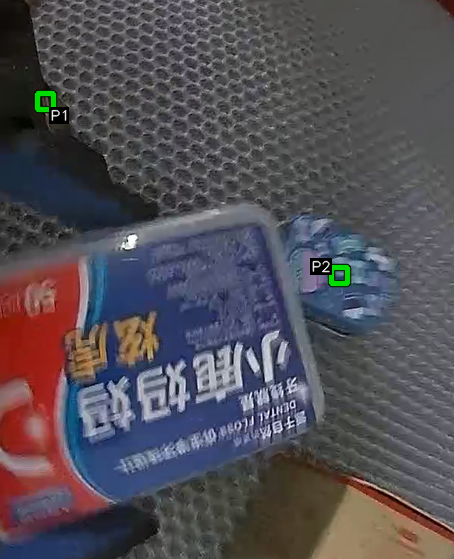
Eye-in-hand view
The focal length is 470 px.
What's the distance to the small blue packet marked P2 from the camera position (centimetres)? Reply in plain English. Estimated at 14.1 cm.
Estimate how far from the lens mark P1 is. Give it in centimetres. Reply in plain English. I'd say 8.1 cm.
